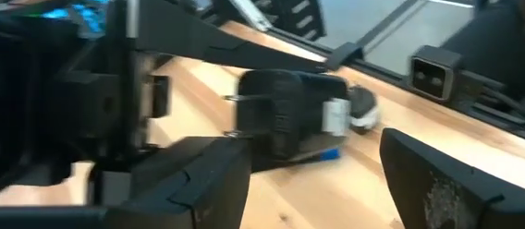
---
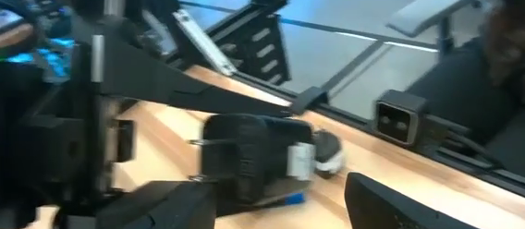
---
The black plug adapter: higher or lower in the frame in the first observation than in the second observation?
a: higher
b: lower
a
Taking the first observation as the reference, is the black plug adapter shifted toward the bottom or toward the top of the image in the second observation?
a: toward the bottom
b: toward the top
a
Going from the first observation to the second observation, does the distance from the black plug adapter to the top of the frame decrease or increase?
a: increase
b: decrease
a
